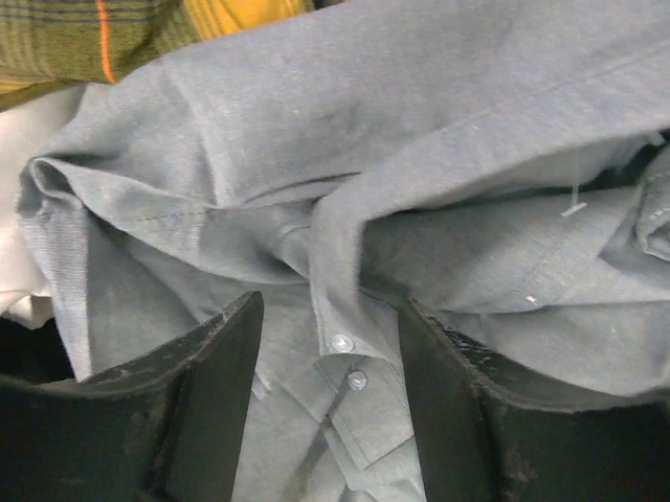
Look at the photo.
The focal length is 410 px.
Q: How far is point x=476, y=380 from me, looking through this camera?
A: about 0.074 m
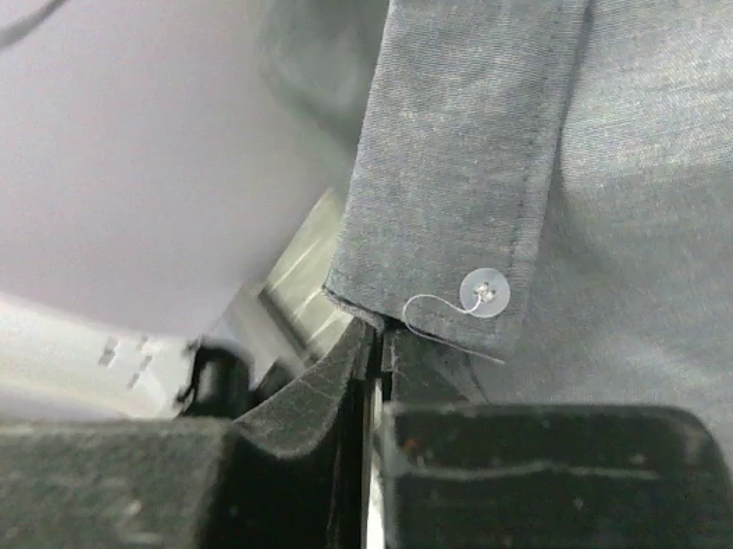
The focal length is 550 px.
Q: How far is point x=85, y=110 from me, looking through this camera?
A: about 0.637 m
